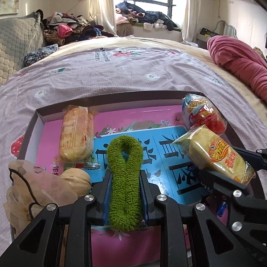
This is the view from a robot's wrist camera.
From where this photo was taken, how far away is the green scrunchie at x=126, y=174 in centimeters? Answer: 10.9cm
Can you tell me which is farther away, point x=201, y=72 or the tray at x=34, y=123? Answer: point x=201, y=72
Depth estimate for point x=18, y=125, please. Answer in centimeters. Answer: 17.4cm
Range to point x=87, y=120 in centimeters? Answer: 15.9cm
